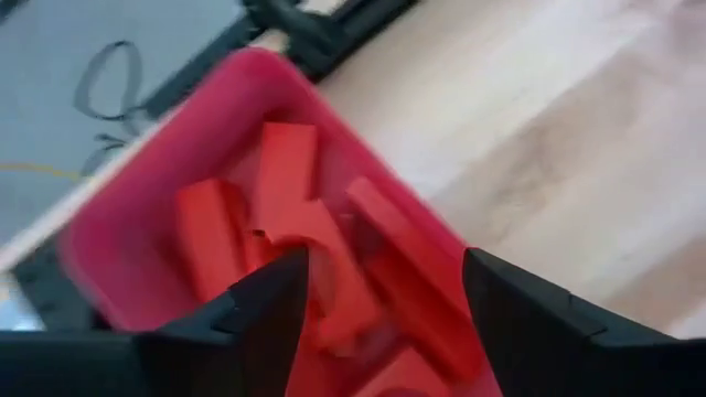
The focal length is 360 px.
By how much, and which way, is the red block located at [206, 200] off to the side of the gripper, in mm? No need to be exact. Tell me briefly.
88 mm to the left, approximately.

Project the fingertip-to-red block located at [206, 200] vector onto the approach axis: how long is it, in mm? No need to be exact. Tell me briefly.
Estimated 79 mm.

